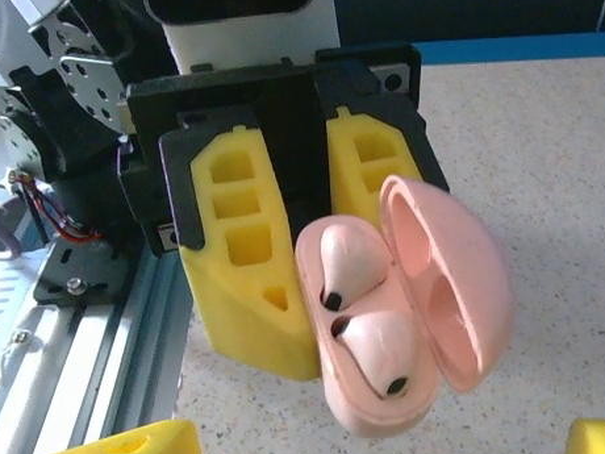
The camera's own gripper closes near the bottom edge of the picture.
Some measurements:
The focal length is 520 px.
Prompt: how far sideways is the pale-pink charging case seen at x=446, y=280 from the tool tip
Response: right by 1.3 cm

Prompt: up or down in the picture so the gripper points at the pale-pink charging case
Response: up

Prompt: In the wrist view, how should the gripper be shifted to sit in line with the earbud seen at x=355, y=255?
Response: left by 0.5 cm, up by 2.5 cm

Prompt: How far ahead, along the approach direction, is the pale-pink charging case from the gripper fingers?
Response: 2.0 cm

